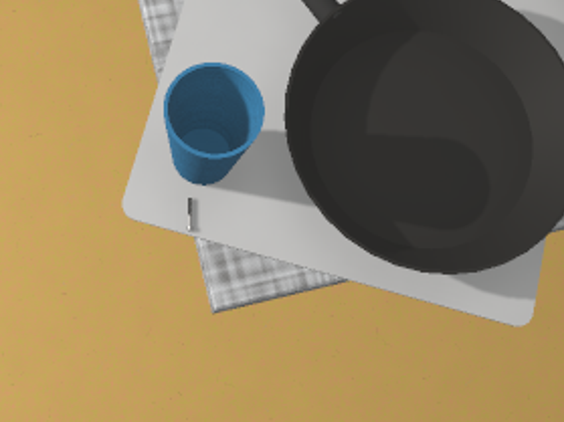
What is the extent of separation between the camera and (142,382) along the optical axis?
155.1 cm

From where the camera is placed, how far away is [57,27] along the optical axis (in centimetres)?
165.8

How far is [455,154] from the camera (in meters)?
0.802

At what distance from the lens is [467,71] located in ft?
2.691

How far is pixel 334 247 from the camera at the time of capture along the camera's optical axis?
0.775 m

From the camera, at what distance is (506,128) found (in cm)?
81.4

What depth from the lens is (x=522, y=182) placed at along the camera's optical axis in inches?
31.69

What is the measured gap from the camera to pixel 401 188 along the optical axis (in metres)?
0.789

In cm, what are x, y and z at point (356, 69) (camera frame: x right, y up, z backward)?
(6.1, 11.6, -80.6)

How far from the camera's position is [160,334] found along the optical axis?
61.84 inches
